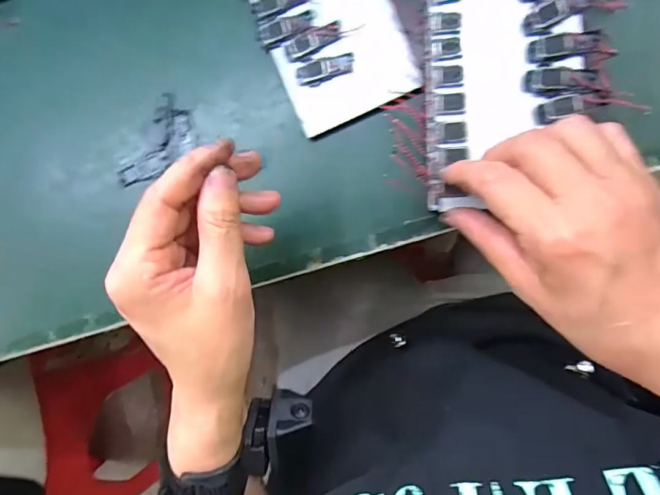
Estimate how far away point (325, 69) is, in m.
0.286
